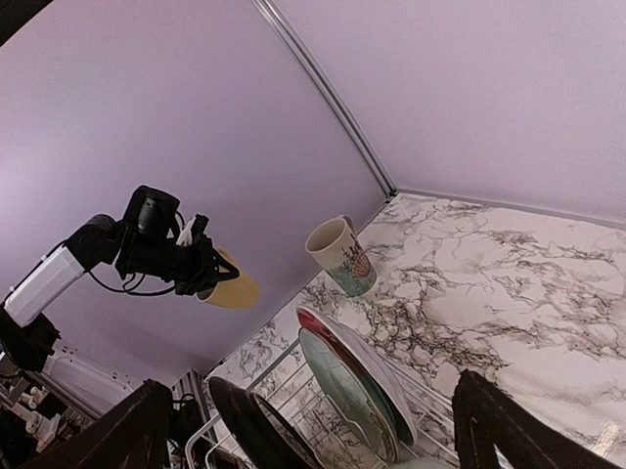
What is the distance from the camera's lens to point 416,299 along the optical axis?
0.55m

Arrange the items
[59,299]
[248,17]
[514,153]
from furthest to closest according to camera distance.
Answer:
[248,17]
[59,299]
[514,153]

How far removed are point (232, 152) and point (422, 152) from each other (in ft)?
1.42

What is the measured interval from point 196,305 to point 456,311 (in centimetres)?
58.0

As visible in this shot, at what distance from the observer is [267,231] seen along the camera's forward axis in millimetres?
820

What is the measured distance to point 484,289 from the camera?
0.47 meters

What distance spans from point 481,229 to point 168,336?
0.74m

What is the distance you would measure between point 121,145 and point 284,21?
1.588ft

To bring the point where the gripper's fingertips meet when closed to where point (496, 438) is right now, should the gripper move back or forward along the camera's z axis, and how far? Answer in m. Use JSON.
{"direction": "back", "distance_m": 0.028}

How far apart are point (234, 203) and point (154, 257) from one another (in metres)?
0.34

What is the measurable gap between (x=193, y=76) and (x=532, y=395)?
2.754 ft

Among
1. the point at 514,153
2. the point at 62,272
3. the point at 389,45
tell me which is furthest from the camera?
the point at 389,45

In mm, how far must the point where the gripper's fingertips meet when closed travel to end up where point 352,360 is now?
217

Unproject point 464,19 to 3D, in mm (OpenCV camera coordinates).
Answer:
(233, -313, 389)

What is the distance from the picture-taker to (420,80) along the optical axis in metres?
0.56

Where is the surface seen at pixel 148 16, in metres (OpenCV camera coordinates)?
(-0.356, -0.490, 0.599)

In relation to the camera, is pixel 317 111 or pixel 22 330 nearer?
pixel 22 330

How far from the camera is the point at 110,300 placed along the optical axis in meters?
0.68

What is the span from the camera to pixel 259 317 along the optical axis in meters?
0.85

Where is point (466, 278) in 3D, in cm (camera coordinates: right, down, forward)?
(26.8, 7.8, 51.7)

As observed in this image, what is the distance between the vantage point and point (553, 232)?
1.501 feet

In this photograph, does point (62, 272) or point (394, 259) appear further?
point (394, 259)

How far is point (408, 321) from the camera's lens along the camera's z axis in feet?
1.73

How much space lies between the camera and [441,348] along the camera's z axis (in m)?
0.45

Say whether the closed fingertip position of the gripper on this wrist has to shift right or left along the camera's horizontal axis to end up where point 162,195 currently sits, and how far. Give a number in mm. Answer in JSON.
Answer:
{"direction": "left", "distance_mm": 202}

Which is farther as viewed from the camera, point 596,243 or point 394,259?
point 394,259

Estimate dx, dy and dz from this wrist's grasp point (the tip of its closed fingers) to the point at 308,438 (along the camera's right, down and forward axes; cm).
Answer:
(0.4, 26.5, 36.0)
